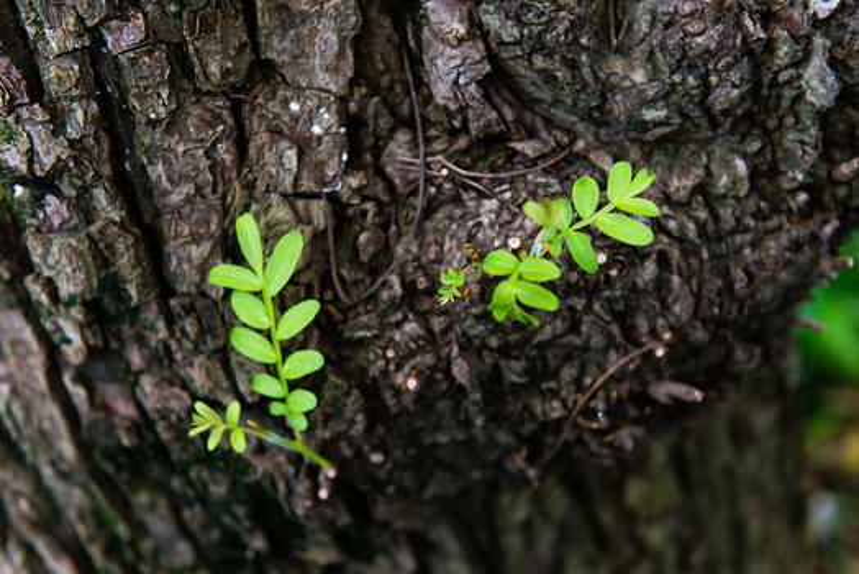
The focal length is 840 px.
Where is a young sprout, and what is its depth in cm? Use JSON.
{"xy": [264, 341], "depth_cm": 17.9}
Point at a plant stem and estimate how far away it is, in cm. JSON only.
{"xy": [277, 353], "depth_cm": 17.9}
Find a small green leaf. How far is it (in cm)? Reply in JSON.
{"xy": [282, 261], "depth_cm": 17.6}
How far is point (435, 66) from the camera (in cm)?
19.2
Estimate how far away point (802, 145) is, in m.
0.20
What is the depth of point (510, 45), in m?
0.19
